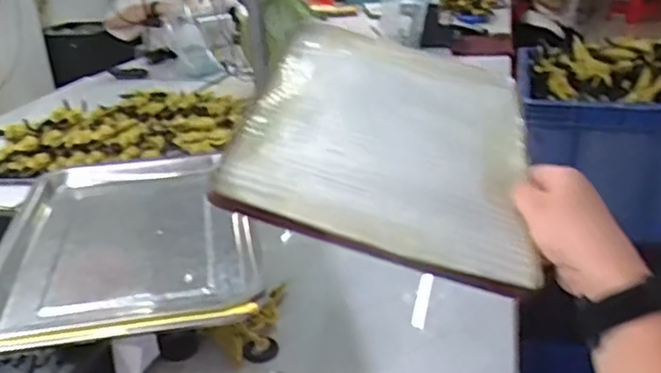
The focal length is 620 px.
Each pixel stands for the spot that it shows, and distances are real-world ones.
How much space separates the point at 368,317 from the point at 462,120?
0.271 metres

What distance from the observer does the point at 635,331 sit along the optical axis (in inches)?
15.10

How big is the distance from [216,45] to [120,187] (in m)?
1.044

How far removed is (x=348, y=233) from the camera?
1.366 feet

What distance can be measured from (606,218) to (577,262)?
36 mm

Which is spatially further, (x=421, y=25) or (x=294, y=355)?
(x=421, y=25)

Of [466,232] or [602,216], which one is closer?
[602,216]

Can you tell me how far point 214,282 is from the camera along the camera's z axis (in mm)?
605

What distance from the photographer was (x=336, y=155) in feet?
1.586

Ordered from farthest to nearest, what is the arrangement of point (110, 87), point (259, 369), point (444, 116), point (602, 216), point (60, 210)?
point (110, 87) → point (60, 210) → point (259, 369) → point (444, 116) → point (602, 216)

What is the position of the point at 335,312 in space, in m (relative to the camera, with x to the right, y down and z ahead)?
(0.006, 0.146, 0.717)

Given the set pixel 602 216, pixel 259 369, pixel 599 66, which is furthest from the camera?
pixel 599 66

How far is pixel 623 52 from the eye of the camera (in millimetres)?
1048

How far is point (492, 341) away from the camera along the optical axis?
65.4 centimetres

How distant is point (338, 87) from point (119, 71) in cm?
140.7

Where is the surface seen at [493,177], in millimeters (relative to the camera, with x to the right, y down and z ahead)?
(133, -8, 505)

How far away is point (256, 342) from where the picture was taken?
0.673 metres

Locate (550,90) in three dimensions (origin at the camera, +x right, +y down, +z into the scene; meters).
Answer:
(0.372, -0.163, 1.049)

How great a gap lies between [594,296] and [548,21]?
8.439 ft

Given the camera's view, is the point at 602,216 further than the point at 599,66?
No

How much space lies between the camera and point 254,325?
0.694 m

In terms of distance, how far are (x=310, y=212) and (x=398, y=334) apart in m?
0.310

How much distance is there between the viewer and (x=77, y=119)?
1162 mm
